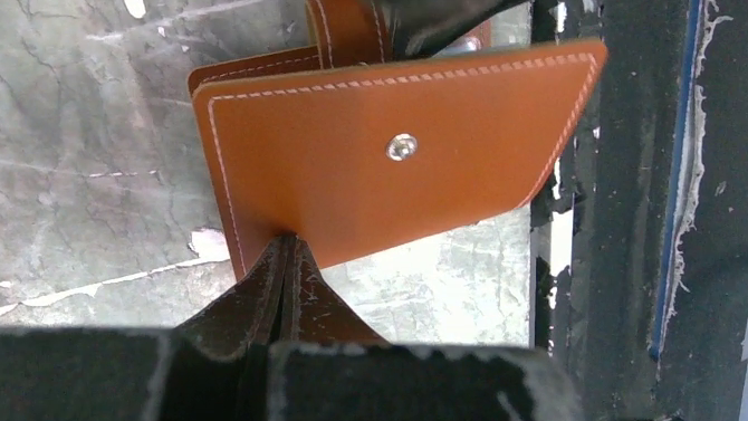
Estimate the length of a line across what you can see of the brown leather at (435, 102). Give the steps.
True size ~ 10.6 cm
Endpoints: (208, 161), (603, 59)
Size in the image = sqrt((603 - 208)**2 + (161 - 59)**2) = 408 px
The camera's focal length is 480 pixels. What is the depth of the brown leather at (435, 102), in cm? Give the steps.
Depth = focal length * true size / size in the image = 480 * 10.6 / 408 = 12.5 cm
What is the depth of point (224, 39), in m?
0.149
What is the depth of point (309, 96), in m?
0.117
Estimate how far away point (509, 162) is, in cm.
14.7
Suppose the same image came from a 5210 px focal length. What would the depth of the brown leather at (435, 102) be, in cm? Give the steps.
Depth = focal length * true size / size in the image = 5210 * 10.6 / 408 = 135.4 cm
